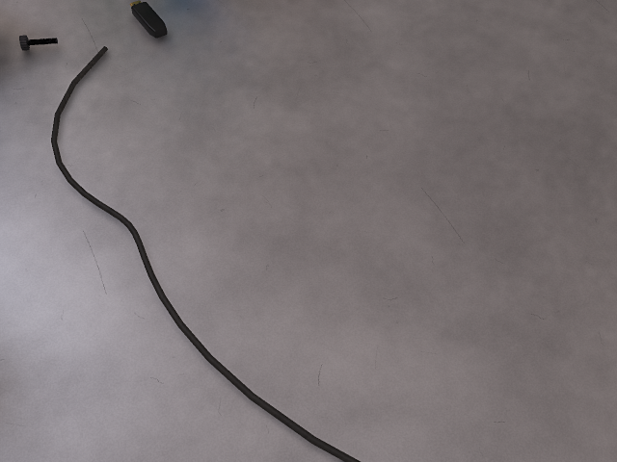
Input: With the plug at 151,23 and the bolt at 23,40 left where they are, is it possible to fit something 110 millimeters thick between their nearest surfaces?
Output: No
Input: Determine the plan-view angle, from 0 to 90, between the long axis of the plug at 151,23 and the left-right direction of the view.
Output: 56 deg
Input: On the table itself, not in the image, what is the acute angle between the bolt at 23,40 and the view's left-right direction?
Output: 11 deg
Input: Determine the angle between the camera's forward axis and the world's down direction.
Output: 37 deg
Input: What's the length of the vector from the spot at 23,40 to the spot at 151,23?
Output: 84 millimeters
